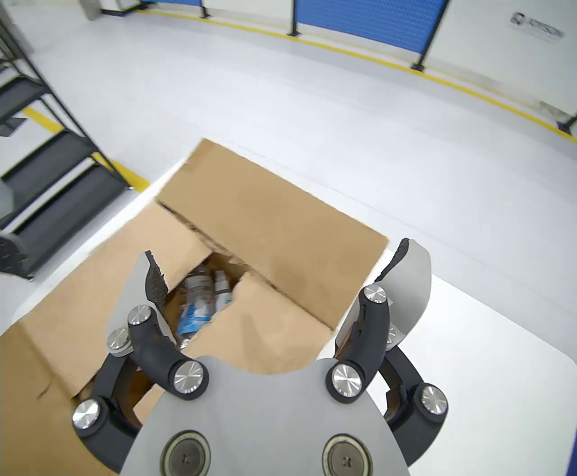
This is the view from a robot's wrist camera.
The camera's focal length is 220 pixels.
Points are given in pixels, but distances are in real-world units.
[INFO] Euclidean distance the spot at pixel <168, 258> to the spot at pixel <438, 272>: 1.31 meters
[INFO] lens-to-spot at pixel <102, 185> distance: 1.29 meters
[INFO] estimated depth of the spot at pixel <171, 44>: 2.36 meters
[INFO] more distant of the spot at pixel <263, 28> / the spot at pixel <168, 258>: The spot at pixel <263, 28>
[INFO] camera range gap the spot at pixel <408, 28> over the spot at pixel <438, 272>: 0.72 meters
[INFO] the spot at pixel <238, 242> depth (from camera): 0.28 meters
